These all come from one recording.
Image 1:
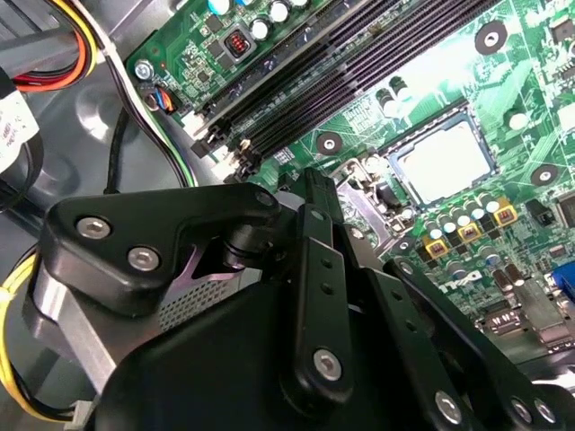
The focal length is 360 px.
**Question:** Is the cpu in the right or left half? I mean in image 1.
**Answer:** Right

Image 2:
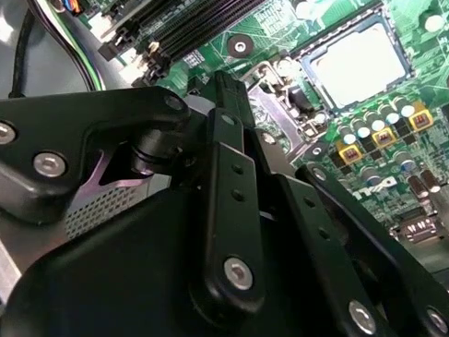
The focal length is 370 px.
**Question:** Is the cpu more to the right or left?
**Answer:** Right

